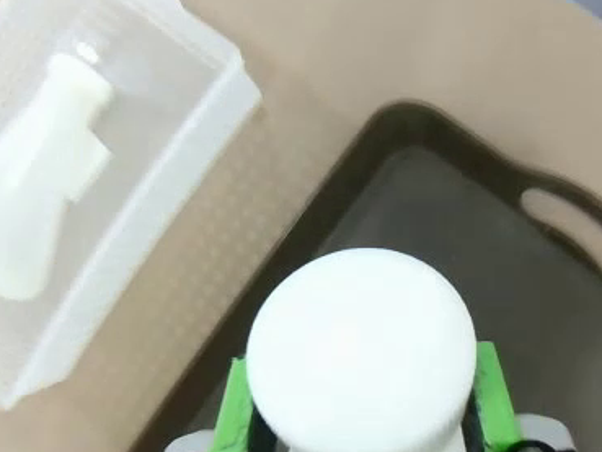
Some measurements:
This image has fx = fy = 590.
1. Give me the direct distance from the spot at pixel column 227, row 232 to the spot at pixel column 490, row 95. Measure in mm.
198 millimetres
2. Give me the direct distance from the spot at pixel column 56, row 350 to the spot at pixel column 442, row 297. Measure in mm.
328 millimetres
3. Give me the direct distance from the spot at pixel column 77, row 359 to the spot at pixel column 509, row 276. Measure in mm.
320 millimetres
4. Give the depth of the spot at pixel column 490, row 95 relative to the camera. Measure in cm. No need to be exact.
36 centimetres
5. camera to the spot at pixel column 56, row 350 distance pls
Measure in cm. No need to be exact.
38 centimetres
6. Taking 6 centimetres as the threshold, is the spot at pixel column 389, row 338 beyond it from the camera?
yes
